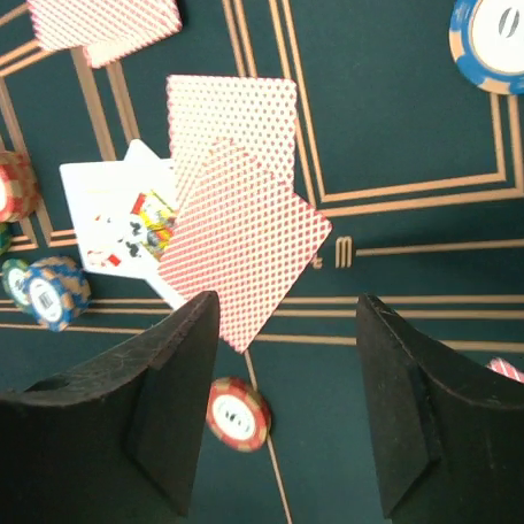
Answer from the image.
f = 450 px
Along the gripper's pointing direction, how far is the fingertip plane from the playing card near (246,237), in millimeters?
53 millimeters
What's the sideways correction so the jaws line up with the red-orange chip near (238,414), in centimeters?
2.7 centimeters to the left
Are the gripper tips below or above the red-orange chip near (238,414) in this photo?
Above
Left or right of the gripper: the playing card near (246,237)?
Left
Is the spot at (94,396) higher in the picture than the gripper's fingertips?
No
